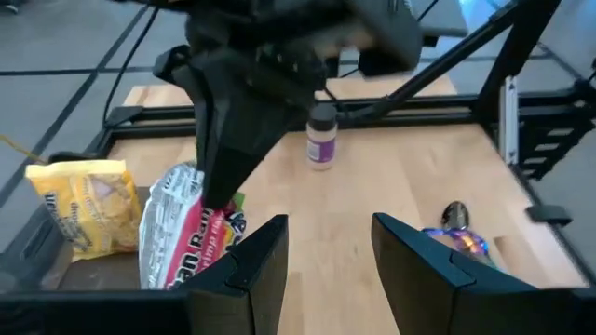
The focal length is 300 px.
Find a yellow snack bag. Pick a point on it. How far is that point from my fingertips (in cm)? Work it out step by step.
Where the fingertips would meet: at (328, 223), depth ≈ 11.0 cm
Yellow snack bag: at (83, 202), depth ≈ 36.7 cm
Ahead = object depth − fingertip depth = 36.7 − 11.0 = 25.7 cm
Right of the fingertips ≈ -27.7 cm
Down from the fingertips ≈ 2.0 cm
Straight-line distance = √(ahead² + right² + down²) = √(25.7² + (-27.7)² + 2.0²) = 37.8 cm
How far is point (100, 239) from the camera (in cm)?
39.0
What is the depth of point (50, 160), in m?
0.493
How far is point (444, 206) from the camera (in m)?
0.472
